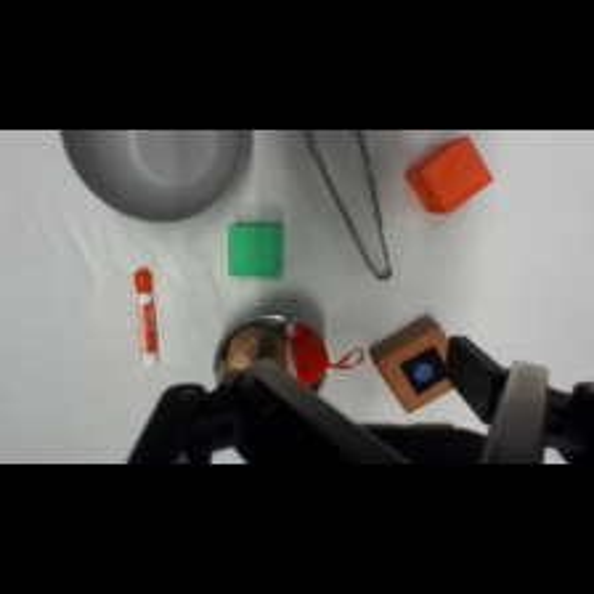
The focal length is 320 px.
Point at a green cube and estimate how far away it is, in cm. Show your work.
Location: (255, 250)
Opposite edges: (229, 251), (282, 251)
Apparent size = 282 - 229 = 53 px
True size ≈ 5.7 cm
Distance = focal length · true size / apparent size = 320 · 5.7 / 53 = 34.4 cm
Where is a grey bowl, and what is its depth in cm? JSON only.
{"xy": [163, 176], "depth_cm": 37.2}
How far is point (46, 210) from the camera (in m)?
0.38
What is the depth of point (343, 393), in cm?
44.8
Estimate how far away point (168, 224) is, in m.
0.39
